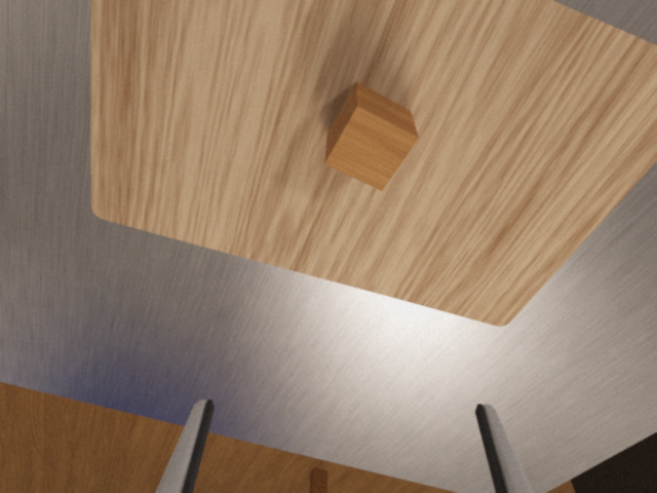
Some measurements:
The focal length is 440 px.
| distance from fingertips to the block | 0.21 meters |
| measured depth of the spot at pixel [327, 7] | 0.29 meters |
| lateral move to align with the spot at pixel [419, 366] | 0.10 meters right |
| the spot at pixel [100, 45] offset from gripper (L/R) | 0.17 meters left |
